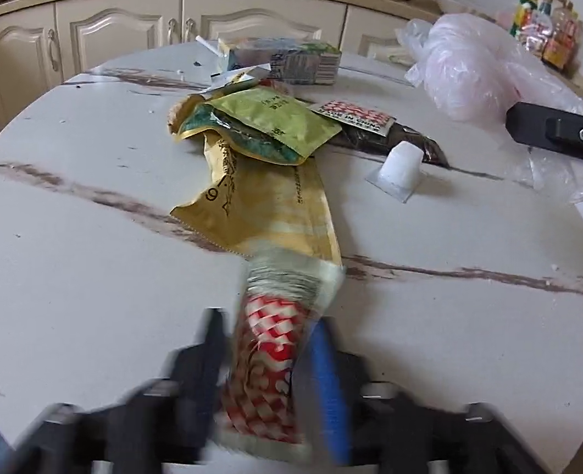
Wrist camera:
Operator: I'd like to know the distance between the point at 64,130 and the point at 187,386. Measure in mm.
Robot: 308 millimetres
Operator: Give me the depth of the point at 187,386. Measure in mm.
Robot: 77 millimetres
Operator: I'd like the distance from the camera to the point at 64,130. Measure in mm.
Robot: 275 millimetres
Operator: Does the point at 400,244 fall at a range of less than 500 millimetres from the camera? Reply YES or NO.
Robot: YES
Operator: Let me know whether the point at 62,430 is farther from the camera than 120 millimetres. Reply YES or NO.
Robot: NO
Operator: What is the distance between the camera and the point at 78,270? Measure in mm.
Robot: 175 millimetres
Operator: Tell me the distance between the camera and the point at 345,248. Measure in mm.
Robot: 218 millimetres
Operator: Give the depth of the point at 159,105 relative to the camera. Measure in mm.
Robot: 321 millimetres
